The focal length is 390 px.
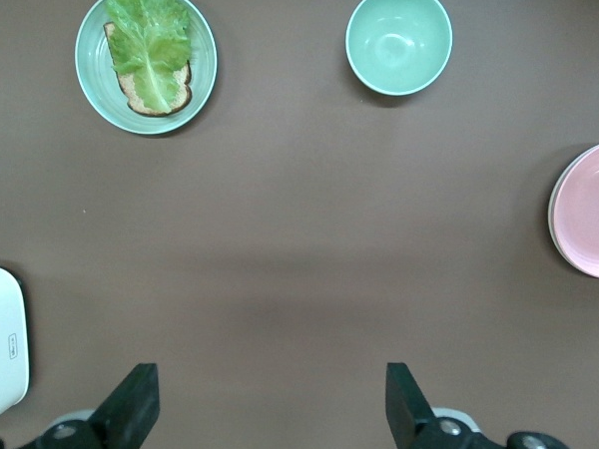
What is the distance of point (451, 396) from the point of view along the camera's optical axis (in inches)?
23.71

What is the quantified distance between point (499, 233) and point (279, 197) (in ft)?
1.081

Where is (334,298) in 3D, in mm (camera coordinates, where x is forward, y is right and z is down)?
(588, 54, 113)

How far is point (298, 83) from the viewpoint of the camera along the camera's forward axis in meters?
0.551

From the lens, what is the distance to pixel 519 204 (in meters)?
0.562

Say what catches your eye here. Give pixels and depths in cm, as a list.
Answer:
- pink plate (590, 211): 55.4 cm
- pale green bowl (400, 40): 52.8 cm

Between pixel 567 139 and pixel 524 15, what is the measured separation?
182 millimetres

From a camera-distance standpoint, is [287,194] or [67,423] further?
[287,194]

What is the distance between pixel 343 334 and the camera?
0.596 meters

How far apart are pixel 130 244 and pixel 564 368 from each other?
2.275ft

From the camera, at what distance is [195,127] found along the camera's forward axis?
56.4cm

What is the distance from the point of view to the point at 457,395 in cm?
60.2

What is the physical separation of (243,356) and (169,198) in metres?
0.271

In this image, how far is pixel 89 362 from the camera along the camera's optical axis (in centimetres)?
61.8

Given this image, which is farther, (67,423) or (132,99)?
(132,99)

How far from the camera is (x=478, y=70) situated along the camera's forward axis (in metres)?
0.540

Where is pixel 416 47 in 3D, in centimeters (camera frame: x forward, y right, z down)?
(52.6, 16.0, -24.2)
